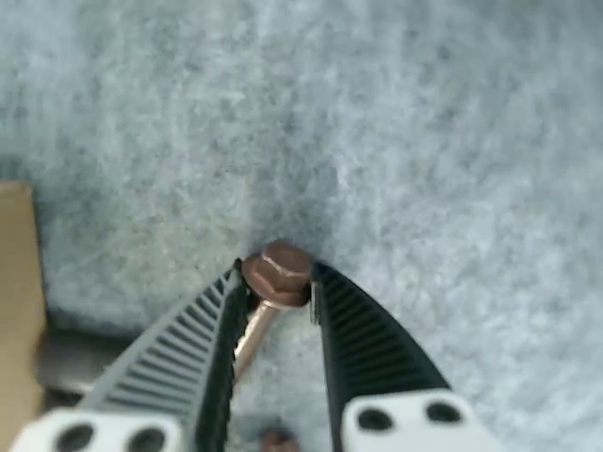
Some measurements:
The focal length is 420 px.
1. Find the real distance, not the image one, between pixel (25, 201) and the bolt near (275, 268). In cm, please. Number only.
7.2
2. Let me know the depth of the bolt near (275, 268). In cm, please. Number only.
10.8
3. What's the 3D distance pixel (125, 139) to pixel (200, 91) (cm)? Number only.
2.5
